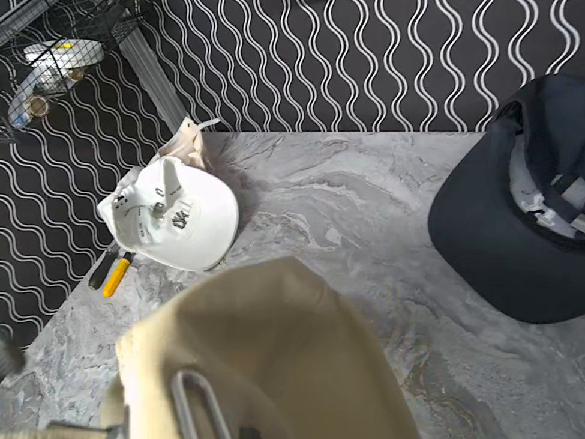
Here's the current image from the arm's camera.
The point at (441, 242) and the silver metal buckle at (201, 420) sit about 44.0 centimetres from each other.
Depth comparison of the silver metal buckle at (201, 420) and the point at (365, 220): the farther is the point at (365, 220).
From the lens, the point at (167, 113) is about 96.9 centimetres away.
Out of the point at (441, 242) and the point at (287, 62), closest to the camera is the point at (441, 242).
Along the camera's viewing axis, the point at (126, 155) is 89.7 centimetres out.
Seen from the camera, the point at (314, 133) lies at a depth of 79.5 centimetres.
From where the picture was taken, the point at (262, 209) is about 70.6 centimetres away.
